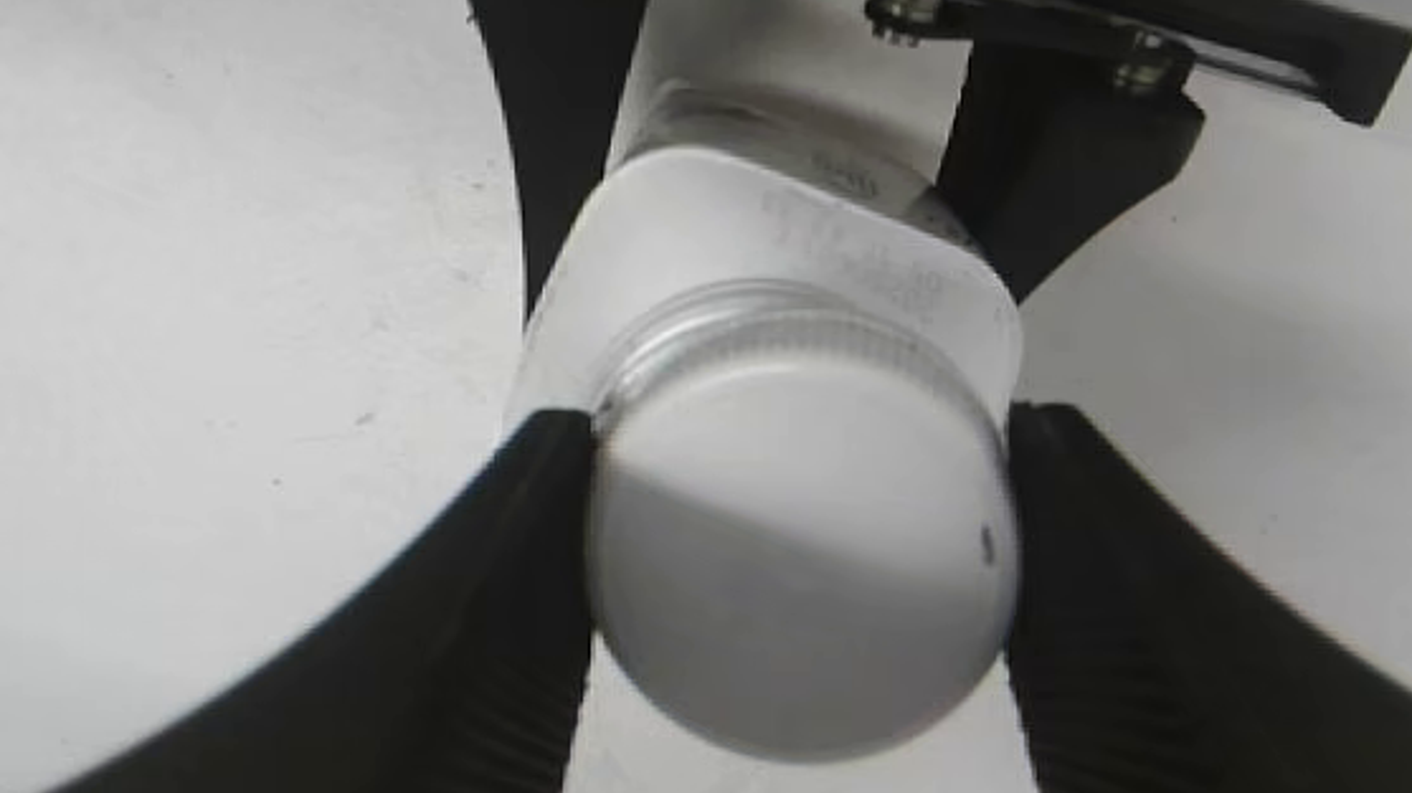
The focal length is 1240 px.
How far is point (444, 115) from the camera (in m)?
0.233
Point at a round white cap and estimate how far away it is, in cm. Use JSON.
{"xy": [802, 556], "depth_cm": 10.6}
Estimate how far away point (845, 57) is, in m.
0.238
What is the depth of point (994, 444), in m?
0.108
